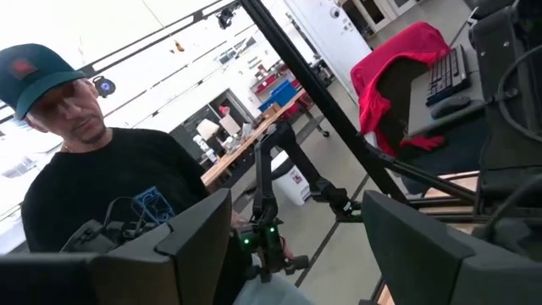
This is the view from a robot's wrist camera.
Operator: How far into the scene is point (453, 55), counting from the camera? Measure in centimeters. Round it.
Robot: Depth: 119 cm.
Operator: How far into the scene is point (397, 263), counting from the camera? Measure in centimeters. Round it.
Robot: Depth: 8 cm.
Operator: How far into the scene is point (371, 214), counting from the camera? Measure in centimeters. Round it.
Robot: Depth: 10 cm.
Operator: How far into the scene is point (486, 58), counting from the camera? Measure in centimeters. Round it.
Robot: Depth: 32 cm.
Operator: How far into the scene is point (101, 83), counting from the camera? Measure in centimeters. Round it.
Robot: Depth: 379 cm.
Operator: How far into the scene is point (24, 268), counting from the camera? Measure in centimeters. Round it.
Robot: Depth: 3 cm.
